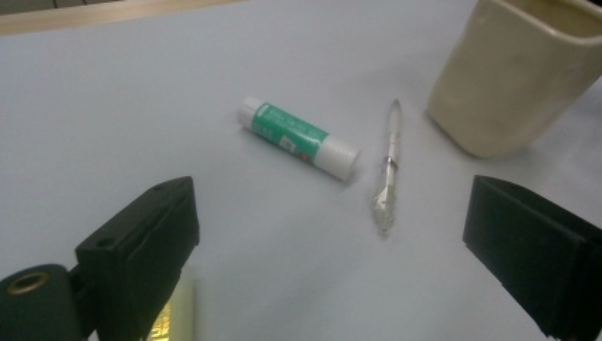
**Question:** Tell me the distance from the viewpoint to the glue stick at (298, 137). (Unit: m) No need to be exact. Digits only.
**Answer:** 0.22

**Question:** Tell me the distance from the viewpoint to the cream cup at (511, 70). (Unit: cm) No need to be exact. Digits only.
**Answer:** 20

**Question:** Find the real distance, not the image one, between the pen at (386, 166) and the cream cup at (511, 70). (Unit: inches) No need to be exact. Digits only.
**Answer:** 4

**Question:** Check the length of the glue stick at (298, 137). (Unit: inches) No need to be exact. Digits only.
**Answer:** 4

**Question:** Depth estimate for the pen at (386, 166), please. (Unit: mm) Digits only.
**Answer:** 232

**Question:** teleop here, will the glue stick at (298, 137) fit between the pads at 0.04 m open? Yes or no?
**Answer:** yes

